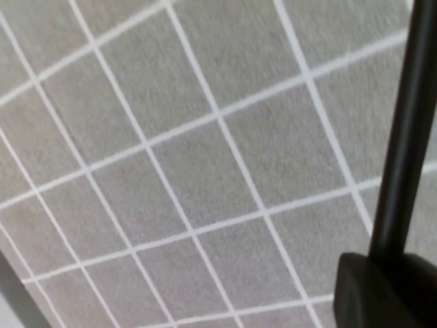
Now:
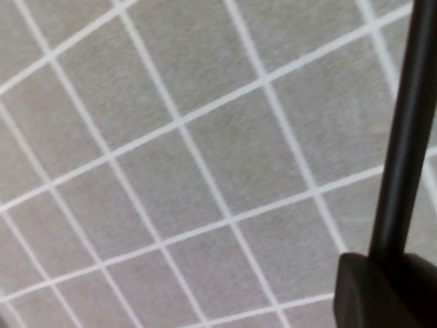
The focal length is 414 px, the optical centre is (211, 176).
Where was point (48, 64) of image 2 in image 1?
[92, 53]
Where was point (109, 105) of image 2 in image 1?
[149, 95]
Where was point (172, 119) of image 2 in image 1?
[211, 111]
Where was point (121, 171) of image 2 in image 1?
[157, 160]
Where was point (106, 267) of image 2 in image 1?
[137, 252]
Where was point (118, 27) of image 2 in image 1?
[164, 20]
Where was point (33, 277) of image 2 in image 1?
[64, 259]
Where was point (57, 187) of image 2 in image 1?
[93, 172]
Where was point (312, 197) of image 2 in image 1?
[350, 194]
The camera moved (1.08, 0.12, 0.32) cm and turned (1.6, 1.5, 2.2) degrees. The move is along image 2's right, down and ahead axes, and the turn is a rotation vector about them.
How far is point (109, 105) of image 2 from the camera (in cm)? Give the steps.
Same point in image 1: (149, 95)
Lens distortion: small
With the camera's turn undone = (149, 95) rotated by (-1.6, -1.5, -2.2) degrees = (135, 109)
Shift in x = 135 - 109 = 26 px
Pixels from centre = 135 - 211 = -76 px
Depth = (focal length * move right - pixels from centre * move ahead) / shift = (414 * 1.08 - (-76) * 0.32) / 26 = (447.12 - (-24.32)) / 26 = 471.44 / 26 = 18.1 cm
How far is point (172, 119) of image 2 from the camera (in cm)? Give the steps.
Same point in image 1: (211, 111)
Lens distortion: small
With the camera's turn undone = (211, 111) rotated by (-1.6, -1.5, -2.2) degrees = (198, 123)
Shift in x = 198 - 172 = 26 px
Pixels from centre = 198 - 211 = -13 px
Depth = (focal length * move right - pixels from centre * move ahead) / shift = (414 * 1.08 - (-13) * 0.32) / 26 = (447.12 - (-4.16)) / 26 = 451.28 / 26 = 17.4 cm
